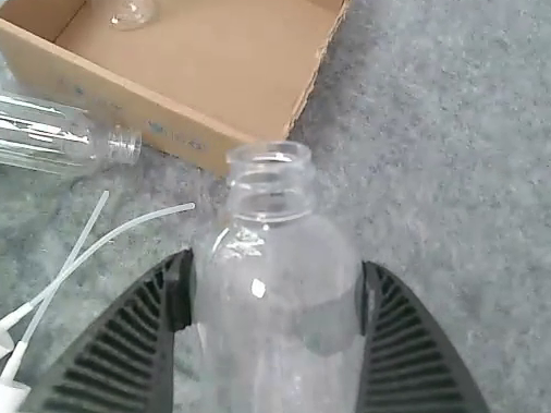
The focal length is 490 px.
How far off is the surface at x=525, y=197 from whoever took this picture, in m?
0.315 m
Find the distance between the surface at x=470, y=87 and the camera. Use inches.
13.6 in
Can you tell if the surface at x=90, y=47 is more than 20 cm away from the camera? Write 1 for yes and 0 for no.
1
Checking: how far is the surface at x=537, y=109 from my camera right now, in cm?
34.5 cm
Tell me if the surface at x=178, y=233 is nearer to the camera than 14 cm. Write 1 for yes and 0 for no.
0
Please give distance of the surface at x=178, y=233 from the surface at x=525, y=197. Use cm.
21.9 cm
